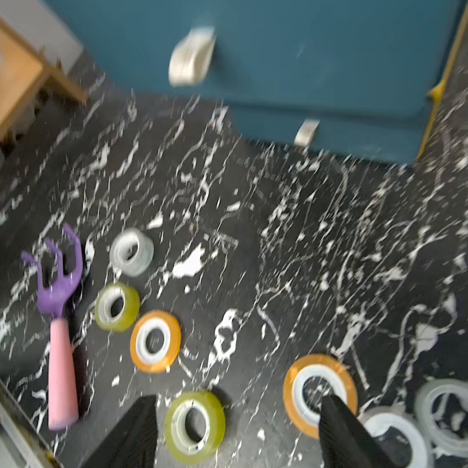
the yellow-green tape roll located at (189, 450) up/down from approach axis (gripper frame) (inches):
down by 6.0
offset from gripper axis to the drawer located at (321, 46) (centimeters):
right by 2.9; up by 10.1
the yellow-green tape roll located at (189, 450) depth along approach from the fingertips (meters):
0.076
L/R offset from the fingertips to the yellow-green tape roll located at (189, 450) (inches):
left by 1.6
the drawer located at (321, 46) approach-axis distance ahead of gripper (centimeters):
6.3
